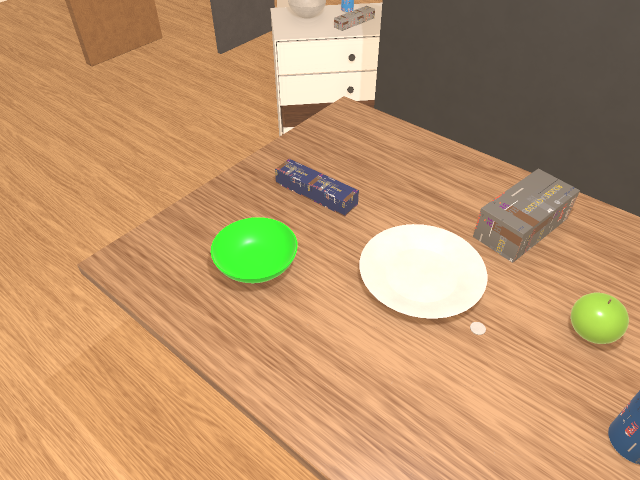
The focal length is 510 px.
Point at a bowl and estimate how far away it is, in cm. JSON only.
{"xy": [254, 249], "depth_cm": 97.6}
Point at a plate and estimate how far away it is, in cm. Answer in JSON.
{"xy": [423, 271], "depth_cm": 93.5}
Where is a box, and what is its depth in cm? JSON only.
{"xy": [317, 187], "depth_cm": 105.3}
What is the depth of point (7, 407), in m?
1.652
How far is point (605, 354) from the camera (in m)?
0.815
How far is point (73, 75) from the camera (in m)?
3.242
